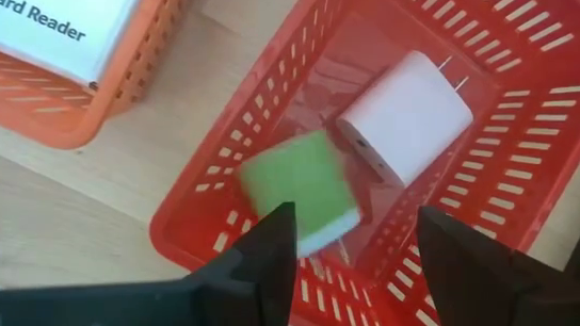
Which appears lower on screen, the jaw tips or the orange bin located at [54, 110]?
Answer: the jaw tips
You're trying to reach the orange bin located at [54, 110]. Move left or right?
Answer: left
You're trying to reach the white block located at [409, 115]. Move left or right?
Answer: right
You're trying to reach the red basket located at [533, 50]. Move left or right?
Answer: right
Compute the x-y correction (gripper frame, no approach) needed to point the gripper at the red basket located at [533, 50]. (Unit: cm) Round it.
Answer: right by 8 centimeters, up by 5 centimeters
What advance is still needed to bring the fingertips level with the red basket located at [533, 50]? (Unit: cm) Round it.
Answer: about 7 centimeters
